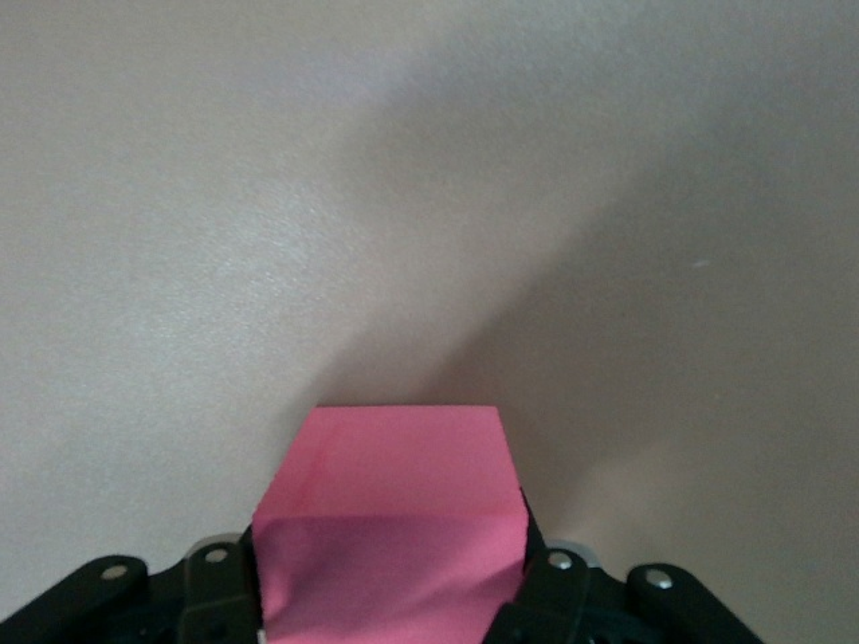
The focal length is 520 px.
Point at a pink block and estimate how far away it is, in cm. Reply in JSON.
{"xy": [392, 517], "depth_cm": 11.1}
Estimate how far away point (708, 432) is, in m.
0.172
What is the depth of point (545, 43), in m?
0.146
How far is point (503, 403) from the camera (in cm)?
16.9
